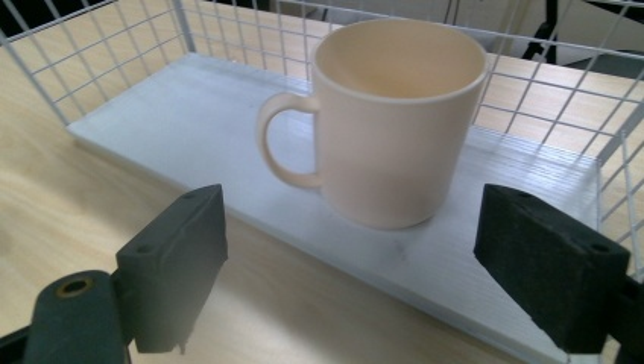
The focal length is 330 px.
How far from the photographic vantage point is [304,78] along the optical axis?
1.095 feet

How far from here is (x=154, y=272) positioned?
0.06 metres

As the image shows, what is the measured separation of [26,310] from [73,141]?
161 mm

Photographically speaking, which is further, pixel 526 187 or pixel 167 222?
pixel 526 187

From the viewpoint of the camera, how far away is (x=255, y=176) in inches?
9.10

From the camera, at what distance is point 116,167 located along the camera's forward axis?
26.9 cm

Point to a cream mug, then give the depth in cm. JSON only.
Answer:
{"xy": [394, 129], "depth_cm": 13.9}

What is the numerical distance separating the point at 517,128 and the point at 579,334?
0.781 feet

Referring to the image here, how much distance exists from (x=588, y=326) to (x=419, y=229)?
0.417 ft

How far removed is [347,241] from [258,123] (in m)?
0.08

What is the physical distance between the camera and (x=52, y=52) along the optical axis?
0.42 m

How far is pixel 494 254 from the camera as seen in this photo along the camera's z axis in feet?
0.30

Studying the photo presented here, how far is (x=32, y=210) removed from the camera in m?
0.24

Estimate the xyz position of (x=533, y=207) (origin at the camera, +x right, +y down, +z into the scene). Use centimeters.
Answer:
(5.3, 0.6, 8.3)

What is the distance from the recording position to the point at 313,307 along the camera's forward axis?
183 mm

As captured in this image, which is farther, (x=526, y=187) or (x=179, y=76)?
(x=179, y=76)

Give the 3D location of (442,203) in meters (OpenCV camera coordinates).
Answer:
(0.075, 0.014, 0.204)

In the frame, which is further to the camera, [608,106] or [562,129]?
[608,106]
